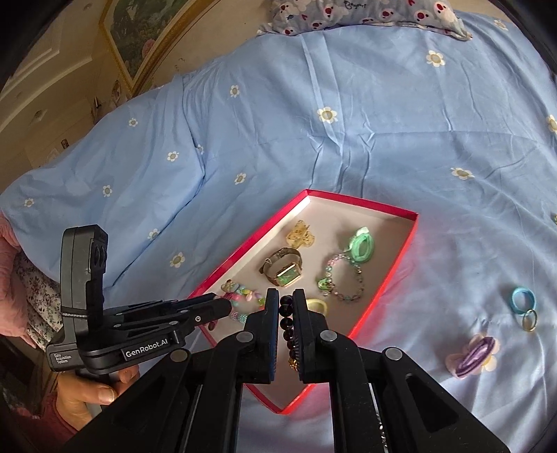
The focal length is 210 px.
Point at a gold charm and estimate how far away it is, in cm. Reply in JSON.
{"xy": [300, 236], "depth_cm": 30.6}
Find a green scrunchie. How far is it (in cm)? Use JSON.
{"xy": [362, 239], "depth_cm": 27.6}
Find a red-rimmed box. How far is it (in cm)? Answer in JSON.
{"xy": [333, 217], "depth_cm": 34.1}
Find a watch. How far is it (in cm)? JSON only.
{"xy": [291, 273], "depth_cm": 27.3}
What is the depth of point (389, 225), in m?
0.280
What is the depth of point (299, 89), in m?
0.440
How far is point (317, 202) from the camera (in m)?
0.381
